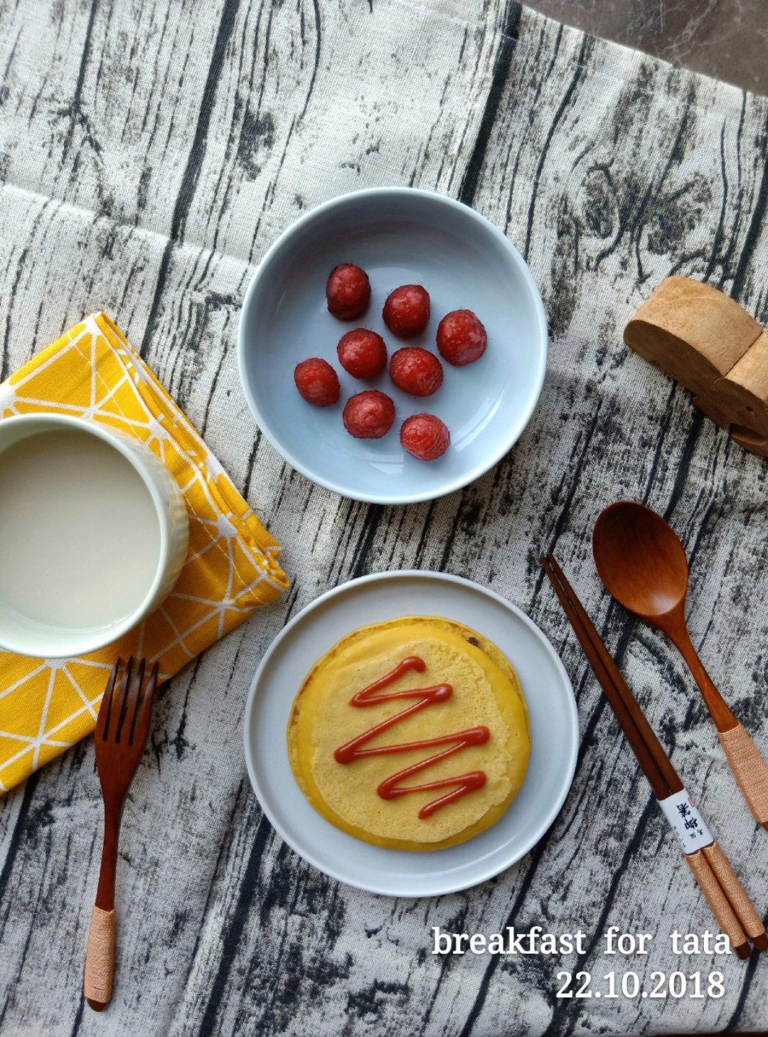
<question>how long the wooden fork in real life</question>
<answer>17.2 cm</answer>
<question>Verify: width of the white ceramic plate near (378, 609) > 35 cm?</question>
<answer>No</answer>
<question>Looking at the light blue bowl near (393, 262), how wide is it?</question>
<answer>15.2 cm</answer>
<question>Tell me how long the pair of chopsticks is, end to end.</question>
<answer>22.9 cm</answer>
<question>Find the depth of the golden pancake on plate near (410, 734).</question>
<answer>51.7 cm</answer>
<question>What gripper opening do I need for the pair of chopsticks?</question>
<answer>1.5 cm</answer>
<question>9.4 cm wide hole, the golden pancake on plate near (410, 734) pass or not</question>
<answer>No</answer>
